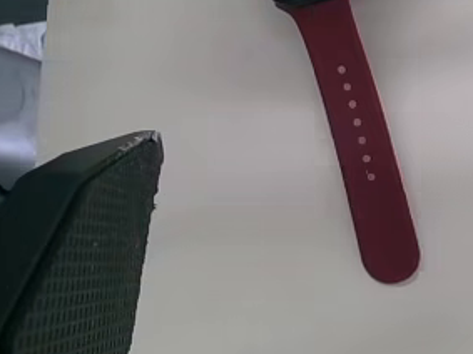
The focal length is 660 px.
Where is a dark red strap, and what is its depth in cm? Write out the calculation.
Location: (390, 252)
Opposite edges: (317, 3), (402, 281)
Size in pixels = sqrt((402 - 317)^2 + (281 - 3)^2) = 291 px
Actual size: about 9.9 cm
Depth = focal length * actual size / size in pixels = 660 * 9.9 / 291 = 22.5 cm
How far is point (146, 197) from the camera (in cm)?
9.6
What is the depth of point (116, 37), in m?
0.286
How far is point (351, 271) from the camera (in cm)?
22.8
